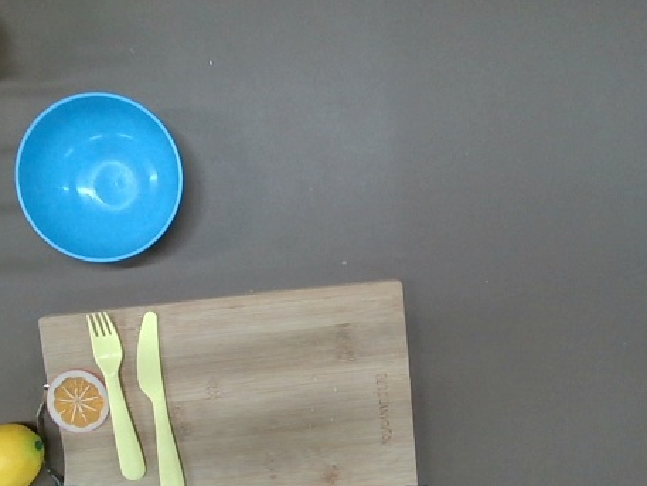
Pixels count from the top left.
What is the distance between the camera and the small orange-slice disc near x=77, y=394?
Answer: approximately 49.4 centimeters
In the real world, how wide is the small orange-slice disc near x=77, y=394?
Answer: approximately 5.6 centimeters
